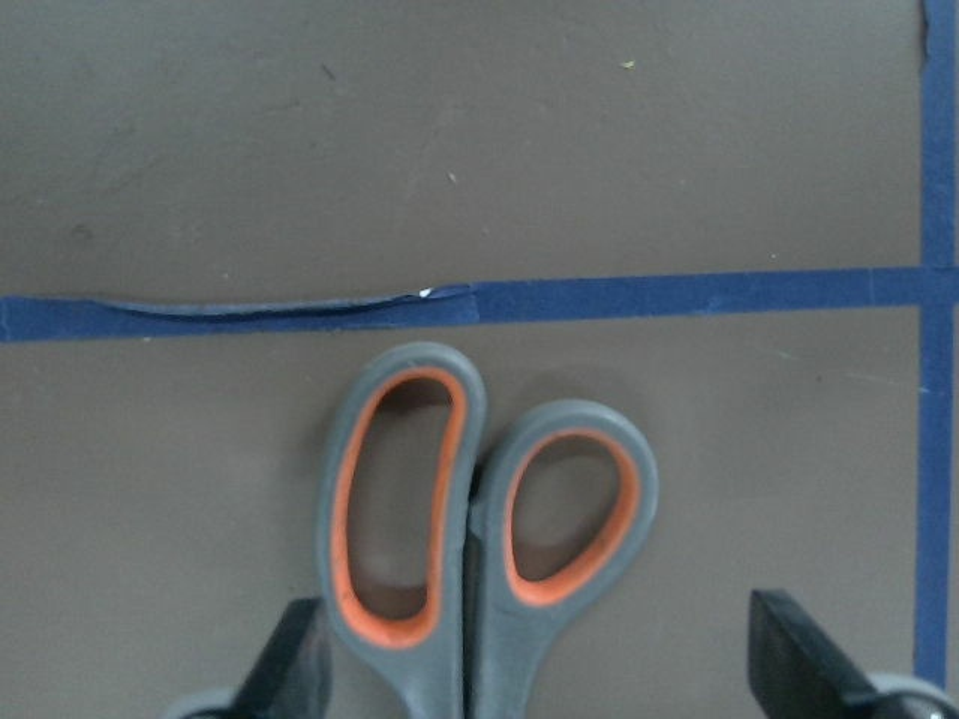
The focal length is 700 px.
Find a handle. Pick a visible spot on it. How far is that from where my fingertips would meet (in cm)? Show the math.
Where the fingertips would meet: pixel (534, 611), depth: about 16.0 cm
Handle: pixel (520, 613), depth: about 16.4 cm
Ahead = object depth - fingertip depth = 16.4 - 16.0 = 0.4 cm
Right of the fingertips: about -0.3 cm
Down from the fingertips: about 0.2 cm
Distance = sqrt(ahead^2 + right^2 + down^2) = sqrt(0.4^2 + (-0.3)^2 + 0.2^2) = 0.5 cm
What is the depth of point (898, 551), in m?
0.182
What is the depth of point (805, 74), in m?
0.170
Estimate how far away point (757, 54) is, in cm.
16.8
